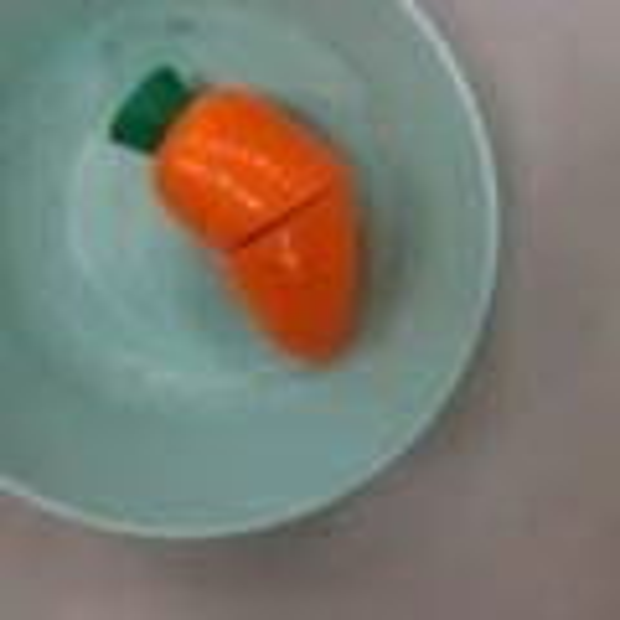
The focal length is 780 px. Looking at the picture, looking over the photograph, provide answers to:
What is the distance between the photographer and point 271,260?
174 millimetres

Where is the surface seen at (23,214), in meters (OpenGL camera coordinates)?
(-0.078, 0.030, -0.198)

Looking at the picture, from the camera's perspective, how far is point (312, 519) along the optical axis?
0.225 meters

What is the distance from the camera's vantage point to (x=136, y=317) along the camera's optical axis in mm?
206

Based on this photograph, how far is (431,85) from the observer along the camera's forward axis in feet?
0.539

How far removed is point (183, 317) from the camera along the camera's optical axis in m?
0.206

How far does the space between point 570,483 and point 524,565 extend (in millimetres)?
28

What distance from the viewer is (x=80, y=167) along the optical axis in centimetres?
19.9

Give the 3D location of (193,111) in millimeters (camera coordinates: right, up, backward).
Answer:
(-30, 48, -170)

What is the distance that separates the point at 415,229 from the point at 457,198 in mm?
20

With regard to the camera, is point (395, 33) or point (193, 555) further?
point (193, 555)

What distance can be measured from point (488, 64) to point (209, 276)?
0.087m

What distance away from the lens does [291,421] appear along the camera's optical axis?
0.647 ft

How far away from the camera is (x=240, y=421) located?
202 mm

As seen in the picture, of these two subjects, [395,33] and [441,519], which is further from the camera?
[441,519]

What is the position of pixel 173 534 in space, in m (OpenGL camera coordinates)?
(-0.035, -0.044, -0.171)

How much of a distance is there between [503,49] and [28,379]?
0.139 m

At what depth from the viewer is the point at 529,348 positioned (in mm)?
212

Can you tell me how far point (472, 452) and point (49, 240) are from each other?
126 mm

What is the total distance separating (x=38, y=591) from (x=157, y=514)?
78 millimetres
